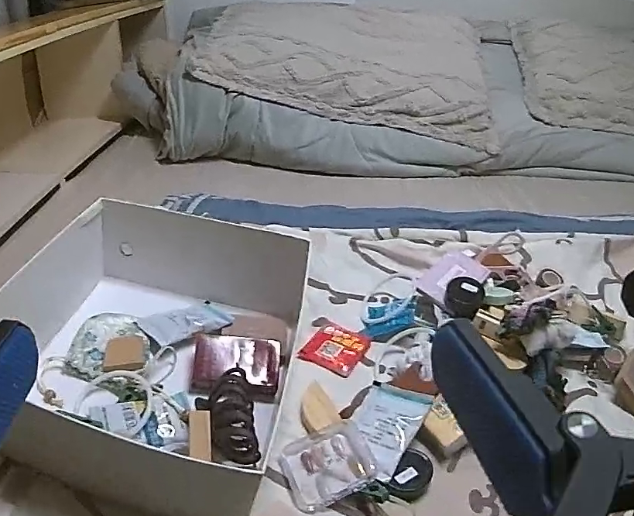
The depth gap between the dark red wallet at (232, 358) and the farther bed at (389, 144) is 47cm.
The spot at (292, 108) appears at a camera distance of 93cm.
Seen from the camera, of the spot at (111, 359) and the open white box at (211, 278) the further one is the open white box at (211, 278).
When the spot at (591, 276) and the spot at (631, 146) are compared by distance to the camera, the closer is the spot at (591, 276).
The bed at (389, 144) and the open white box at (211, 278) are 53cm apart.
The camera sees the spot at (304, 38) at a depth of 98cm.
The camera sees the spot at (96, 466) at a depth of 30cm.
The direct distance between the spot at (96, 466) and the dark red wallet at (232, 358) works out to 19cm.
